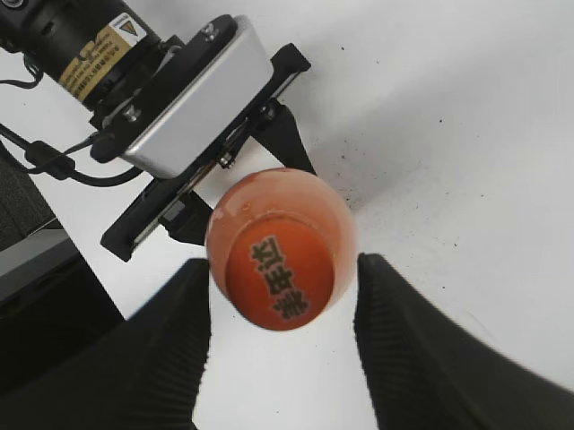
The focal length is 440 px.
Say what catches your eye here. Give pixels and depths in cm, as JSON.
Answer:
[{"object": "cap", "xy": [280, 277], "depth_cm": 11.5}]

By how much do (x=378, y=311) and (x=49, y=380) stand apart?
64 millimetres

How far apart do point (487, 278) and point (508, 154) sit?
10.2 cm

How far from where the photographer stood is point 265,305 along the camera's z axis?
11.5cm

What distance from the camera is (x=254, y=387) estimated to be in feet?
1.197

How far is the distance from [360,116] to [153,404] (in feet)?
1.031

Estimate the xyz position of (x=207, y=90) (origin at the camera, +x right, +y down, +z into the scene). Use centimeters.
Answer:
(-3.3, -4.4, 17.7)

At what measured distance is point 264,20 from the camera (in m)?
0.356

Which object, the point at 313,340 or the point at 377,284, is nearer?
the point at 377,284

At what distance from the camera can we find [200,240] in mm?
266

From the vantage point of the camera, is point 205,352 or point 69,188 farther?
point 69,188

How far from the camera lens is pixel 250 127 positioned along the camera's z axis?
0.260m

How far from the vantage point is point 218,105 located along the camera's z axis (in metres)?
0.181

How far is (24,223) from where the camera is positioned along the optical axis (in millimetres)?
1109

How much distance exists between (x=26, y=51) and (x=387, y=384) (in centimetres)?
23.1

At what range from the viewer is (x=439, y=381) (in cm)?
6.6

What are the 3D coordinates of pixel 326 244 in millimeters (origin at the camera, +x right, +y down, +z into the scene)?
(10, 13, 121)
